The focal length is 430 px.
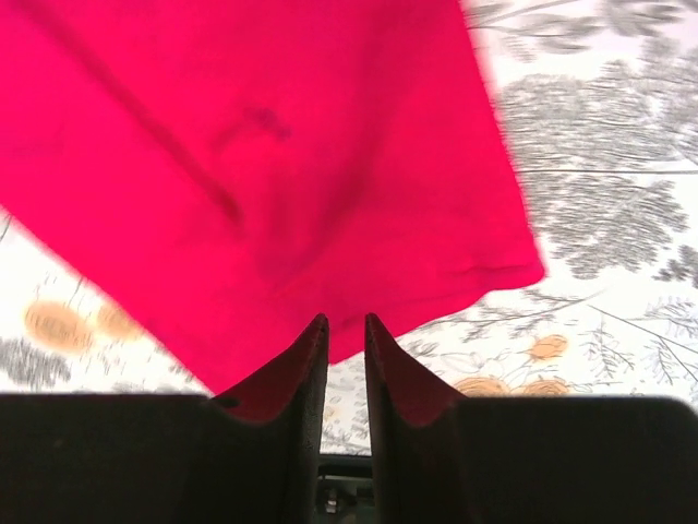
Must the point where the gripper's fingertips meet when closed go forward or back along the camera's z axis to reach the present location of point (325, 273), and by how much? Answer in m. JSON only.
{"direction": "forward", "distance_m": 0.065}

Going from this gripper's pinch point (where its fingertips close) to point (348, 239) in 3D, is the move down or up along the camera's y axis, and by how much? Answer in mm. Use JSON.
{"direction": "up", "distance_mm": 32}

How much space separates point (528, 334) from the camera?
0.781ft

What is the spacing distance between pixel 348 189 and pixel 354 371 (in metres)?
0.122

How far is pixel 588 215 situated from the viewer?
198mm

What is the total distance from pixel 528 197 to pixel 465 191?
0.031 metres

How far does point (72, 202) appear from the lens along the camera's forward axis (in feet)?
0.676

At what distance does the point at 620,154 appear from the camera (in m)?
0.182

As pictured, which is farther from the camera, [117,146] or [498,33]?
[117,146]

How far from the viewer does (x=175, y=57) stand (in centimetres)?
17.0

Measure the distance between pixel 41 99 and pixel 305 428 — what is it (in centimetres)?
19.1

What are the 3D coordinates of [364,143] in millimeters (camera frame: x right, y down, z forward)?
(7, -52, 182)

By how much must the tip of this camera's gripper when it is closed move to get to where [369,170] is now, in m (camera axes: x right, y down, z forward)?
(0.010, -0.061, 0.037)

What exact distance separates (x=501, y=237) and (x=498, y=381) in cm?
10.3

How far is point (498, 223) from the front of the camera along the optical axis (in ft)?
0.647

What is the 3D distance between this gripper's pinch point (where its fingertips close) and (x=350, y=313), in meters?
0.080

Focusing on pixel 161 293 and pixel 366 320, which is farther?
pixel 161 293

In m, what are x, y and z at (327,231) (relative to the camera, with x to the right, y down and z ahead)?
(-0.010, -0.016, 0.203)

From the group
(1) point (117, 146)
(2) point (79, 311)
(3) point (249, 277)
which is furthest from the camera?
(2) point (79, 311)

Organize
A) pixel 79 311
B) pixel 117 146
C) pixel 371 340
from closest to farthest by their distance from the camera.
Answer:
pixel 371 340, pixel 117 146, pixel 79 311

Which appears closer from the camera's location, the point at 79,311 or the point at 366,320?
the point at 366,320

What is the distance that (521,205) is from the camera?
19.7cm

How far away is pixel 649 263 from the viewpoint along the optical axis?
0.210m

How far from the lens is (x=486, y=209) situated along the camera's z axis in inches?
7.63

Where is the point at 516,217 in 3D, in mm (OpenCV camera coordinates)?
(78, -23, 199)

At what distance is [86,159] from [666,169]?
25.9cm
